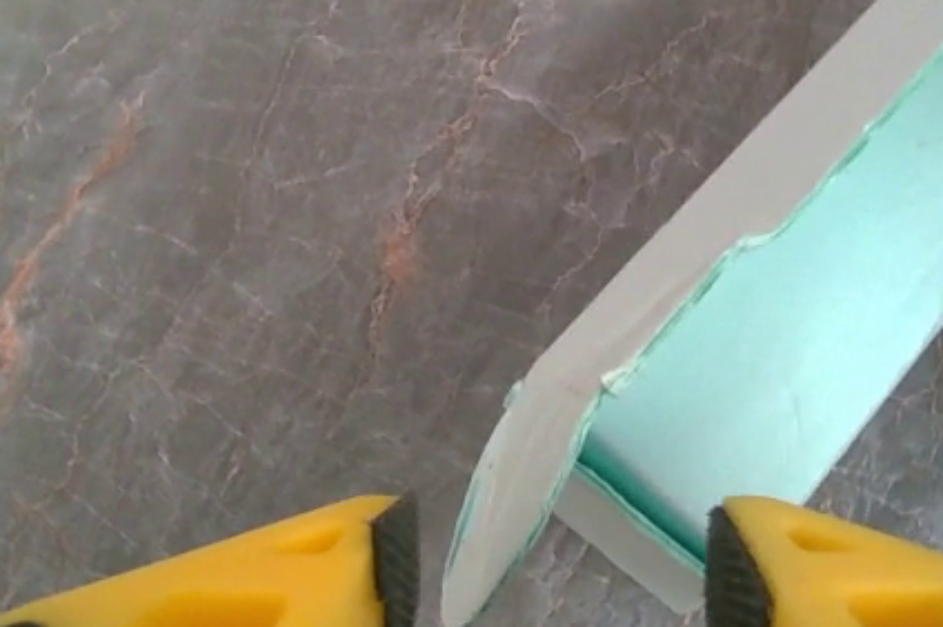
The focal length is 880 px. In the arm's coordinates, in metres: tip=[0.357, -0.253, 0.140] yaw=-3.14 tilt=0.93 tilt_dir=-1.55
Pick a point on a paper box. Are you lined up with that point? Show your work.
Paper box: at (852, 279)
Going straight down, the gripper lands at: (584, 607)
Error right in the image ~ 0.045 m
Error up in the image ~ 0.042 m
Image right, in the arm's axes = (cos(yaw), sin(yaw)) = (cos(-3.14), sin(-3.14)) = (-1.000, -0.002)
Image up, in the arm's axes = (-sin(yaw), cos(yaw)) = (0.002, -1.000)
Move = error right * image right + error up * image up = 0.045 * (-1.000, -0.002) + 0.042 * (0.002, -1.000) = (-0.045, -0.042) m
Target = tip + move = (0.357, -0.253) + (-0.045, -0.042) = (0.312, -0.295) m
Length of the move = sqrt((-0.045)**2 + (-0.042)**2) = 0.062 m
Lined up (within 0.02 m)? 0.062 >= 0.02, so no
